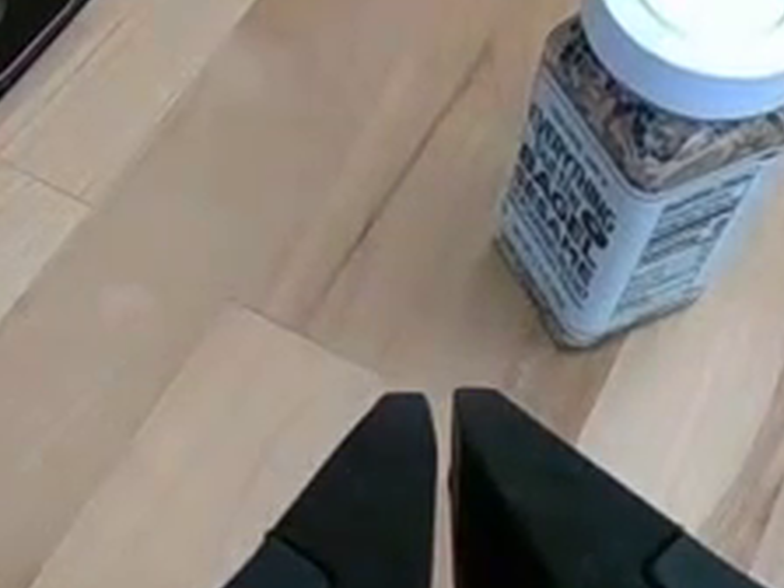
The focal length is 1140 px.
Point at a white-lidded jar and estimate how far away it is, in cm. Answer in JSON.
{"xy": [666, 117], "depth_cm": 20.8}
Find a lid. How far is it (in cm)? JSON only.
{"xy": [708, 19], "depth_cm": 20.1}
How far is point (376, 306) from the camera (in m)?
0.29
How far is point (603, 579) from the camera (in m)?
0.07
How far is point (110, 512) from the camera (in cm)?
26.4
